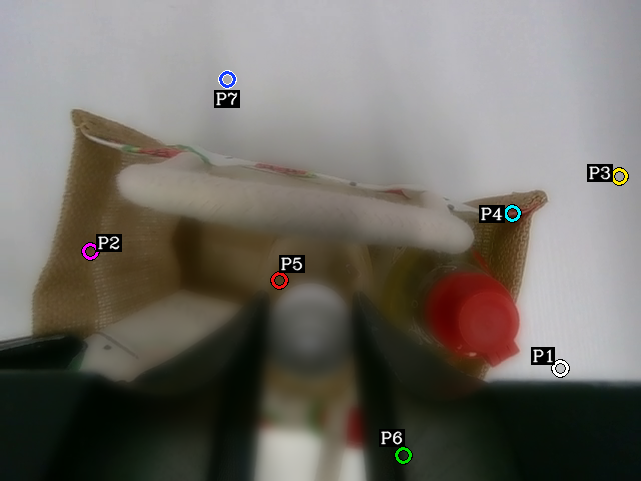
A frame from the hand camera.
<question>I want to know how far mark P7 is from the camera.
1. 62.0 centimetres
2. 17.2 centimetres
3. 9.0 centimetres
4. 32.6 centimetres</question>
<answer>4. 32.6 centimetres</answer>
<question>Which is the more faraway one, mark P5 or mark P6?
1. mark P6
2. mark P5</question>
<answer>2. mark P5</answer>
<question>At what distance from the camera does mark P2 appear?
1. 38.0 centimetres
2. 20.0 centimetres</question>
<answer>2. 20.0 centimetres</answer>
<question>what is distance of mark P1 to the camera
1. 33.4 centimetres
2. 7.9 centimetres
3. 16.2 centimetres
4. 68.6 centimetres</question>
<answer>1. 33.4 centimetres</answer>
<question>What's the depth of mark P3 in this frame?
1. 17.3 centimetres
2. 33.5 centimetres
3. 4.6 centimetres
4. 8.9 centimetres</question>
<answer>2. 33.5 centimetres</answer>
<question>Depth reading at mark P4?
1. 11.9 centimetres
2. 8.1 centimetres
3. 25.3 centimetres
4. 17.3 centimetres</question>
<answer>4. 17.3 centimetres</answer>
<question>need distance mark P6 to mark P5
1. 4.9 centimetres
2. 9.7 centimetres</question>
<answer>2. 9.7 centimetres</answer>
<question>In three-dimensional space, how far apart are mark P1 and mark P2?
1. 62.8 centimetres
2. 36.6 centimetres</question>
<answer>2. 36.6 centimetres</answer>
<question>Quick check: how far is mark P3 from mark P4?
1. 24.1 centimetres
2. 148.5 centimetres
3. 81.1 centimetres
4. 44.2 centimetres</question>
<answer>1. 24.1 centimetres</answer>
